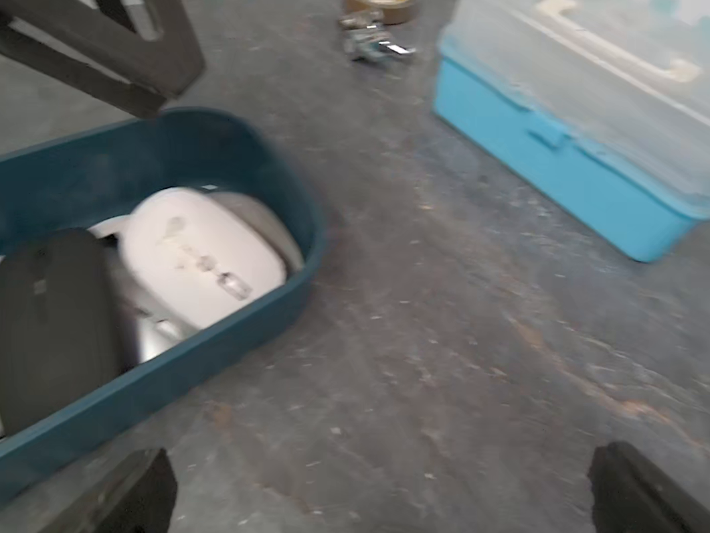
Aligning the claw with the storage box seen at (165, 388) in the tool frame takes 0.11 m left and 0.09 m down.
